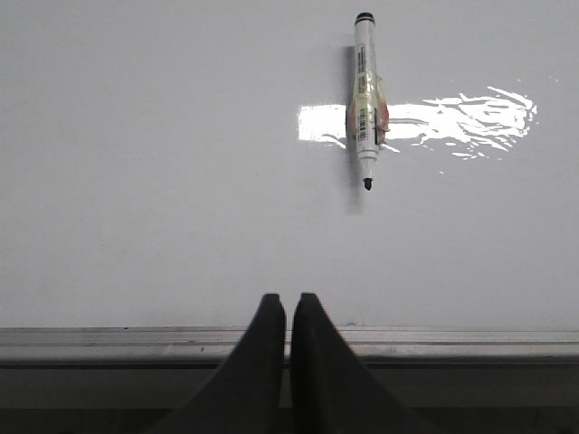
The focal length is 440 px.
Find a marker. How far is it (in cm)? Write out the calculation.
Location: (366, 110)
Edge pixels: (351, 101), (385, 101)
Size in the image = 385 - 351 = 34 px
Real size ~ 2.6 cm
Distance from the camera = focal length * real size / size in the image = 440 * 2.6 / 34 = 33.6 cm
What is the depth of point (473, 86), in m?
0.34
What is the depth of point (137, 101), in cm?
32.9
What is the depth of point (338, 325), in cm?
28.7
